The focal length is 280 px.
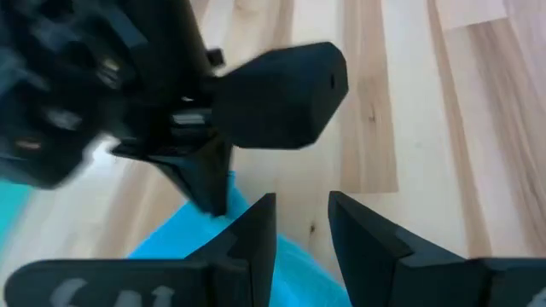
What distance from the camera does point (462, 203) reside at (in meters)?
0.161

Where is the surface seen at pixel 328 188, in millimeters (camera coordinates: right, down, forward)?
(38, 23, 195)

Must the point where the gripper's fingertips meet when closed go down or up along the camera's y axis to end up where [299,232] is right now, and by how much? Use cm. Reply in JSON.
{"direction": "down", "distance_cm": 3.3}

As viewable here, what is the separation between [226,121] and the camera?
105mm

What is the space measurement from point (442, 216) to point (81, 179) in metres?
0.344

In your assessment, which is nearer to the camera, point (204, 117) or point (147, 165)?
point (204, 117)

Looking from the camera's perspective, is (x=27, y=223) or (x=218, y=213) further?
(x=27, y=223)

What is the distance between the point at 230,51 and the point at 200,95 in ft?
0.660

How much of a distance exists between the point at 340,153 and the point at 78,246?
0.255 m

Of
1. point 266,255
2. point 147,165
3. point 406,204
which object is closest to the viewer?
point 266,255

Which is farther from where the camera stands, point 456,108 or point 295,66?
point 456,108

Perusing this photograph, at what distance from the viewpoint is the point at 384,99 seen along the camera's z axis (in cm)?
21.1

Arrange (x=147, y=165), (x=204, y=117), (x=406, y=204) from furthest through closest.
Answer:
(x=147, y=165)
(x=406, y=204)
(x=204, y=117)

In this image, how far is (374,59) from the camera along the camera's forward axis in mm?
232

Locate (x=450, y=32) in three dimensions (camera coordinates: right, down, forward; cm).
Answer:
(13.9, -9.8, 21.7)

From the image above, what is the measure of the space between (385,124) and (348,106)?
0.111ft

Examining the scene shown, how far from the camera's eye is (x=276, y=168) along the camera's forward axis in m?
0.218

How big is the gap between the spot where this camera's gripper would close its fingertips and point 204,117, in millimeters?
62

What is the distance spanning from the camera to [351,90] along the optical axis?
0.743 feet

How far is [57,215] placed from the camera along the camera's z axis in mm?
290

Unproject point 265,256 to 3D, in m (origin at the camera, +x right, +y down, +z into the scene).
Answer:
(-0.003, 0.027, 0.076)

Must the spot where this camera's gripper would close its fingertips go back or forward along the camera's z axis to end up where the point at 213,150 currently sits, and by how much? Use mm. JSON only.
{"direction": "forward", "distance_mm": 39}

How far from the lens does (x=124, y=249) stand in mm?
236

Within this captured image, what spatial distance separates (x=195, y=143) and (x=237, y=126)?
49 mm

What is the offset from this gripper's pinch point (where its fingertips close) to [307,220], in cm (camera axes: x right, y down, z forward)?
(1.2, 2.5, 8.0)

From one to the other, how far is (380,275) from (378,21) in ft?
0.818

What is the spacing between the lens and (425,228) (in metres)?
0.162
